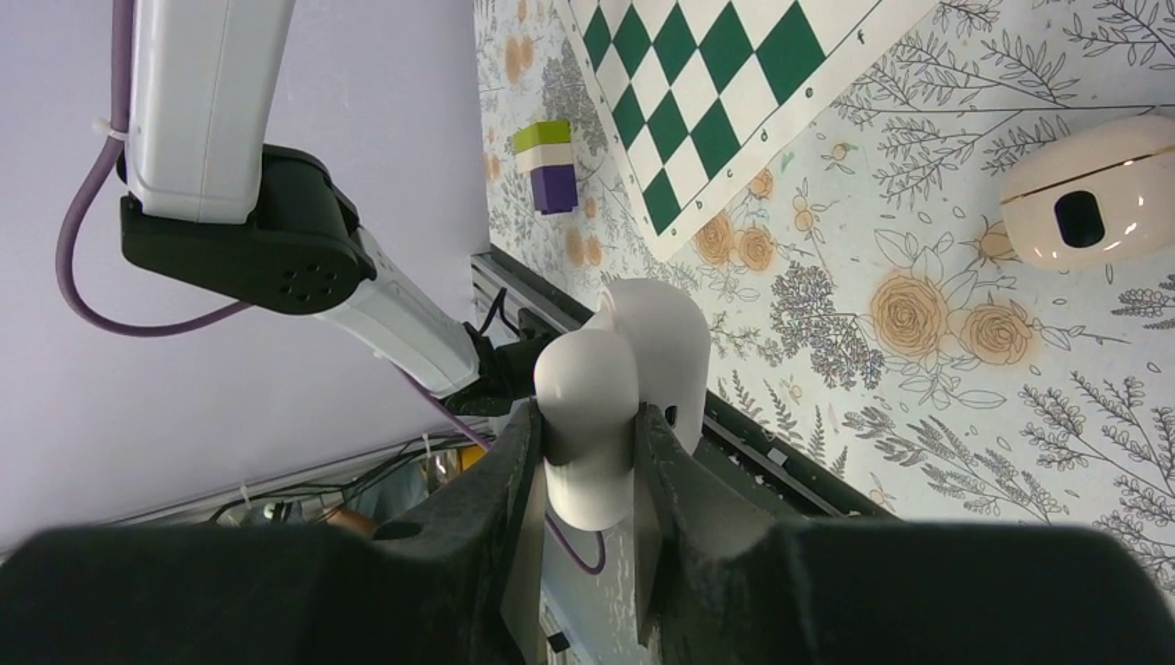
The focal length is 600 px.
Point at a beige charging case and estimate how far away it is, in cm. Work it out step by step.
Position in the image: (1095, 208)
Endpoints: (1080, 134), (1111, 259)
Size in pixels = √((1111 − 1080)² + (259 − 134)²) = 129 px
Real size ≈ 4.2 cm
Depth = focal length × real size ÷ size in pixels = 600 × 4.2 ÷ 129 = 19.5 cm
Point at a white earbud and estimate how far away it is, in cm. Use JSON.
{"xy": [599, 416], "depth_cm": 13.0}
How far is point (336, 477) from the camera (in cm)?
92.5
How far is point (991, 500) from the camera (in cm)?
26.7
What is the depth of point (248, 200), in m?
0.320
